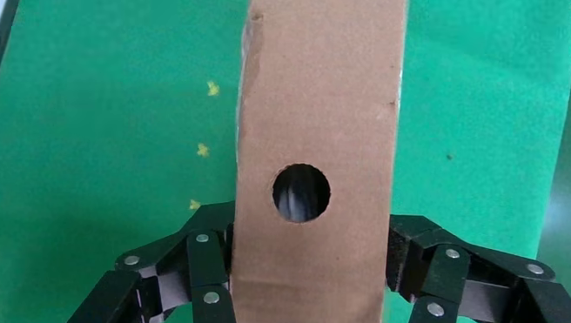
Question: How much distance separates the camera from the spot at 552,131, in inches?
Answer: 19.1 inches.

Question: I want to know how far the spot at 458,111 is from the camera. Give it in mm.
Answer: 457 millimeters.

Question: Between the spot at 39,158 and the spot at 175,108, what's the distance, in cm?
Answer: 13.5 centimeters.

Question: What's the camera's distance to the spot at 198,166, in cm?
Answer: 38.0 centimeters.

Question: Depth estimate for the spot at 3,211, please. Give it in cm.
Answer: 33.6 centimeters.

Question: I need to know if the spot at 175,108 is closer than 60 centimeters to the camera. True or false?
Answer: True.

